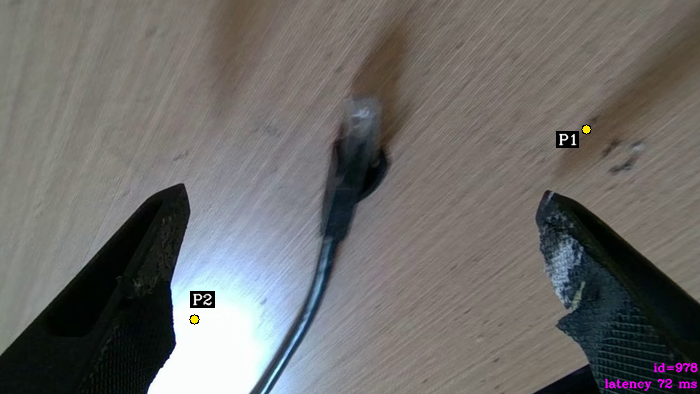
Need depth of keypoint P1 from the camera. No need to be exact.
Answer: Keypoint P1 sits about 128mm away.
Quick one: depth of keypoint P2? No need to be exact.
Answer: That's 182mm.
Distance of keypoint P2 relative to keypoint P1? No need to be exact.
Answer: They're about 154mm apart.
